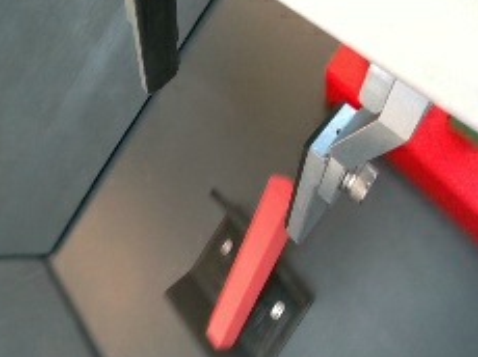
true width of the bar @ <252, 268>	33 mm
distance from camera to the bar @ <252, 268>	282 mm
